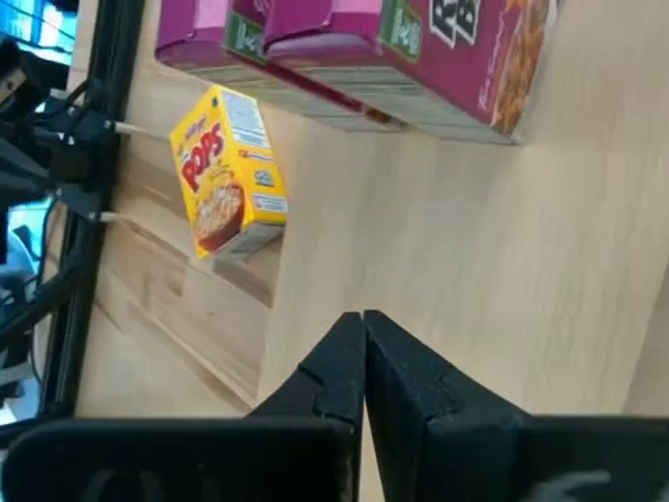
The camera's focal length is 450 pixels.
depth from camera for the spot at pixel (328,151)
276 mm.
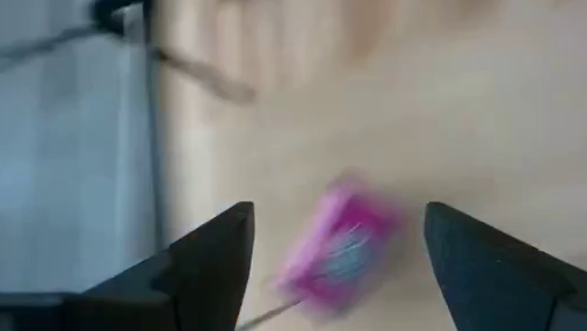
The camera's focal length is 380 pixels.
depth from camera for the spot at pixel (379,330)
349 mm.
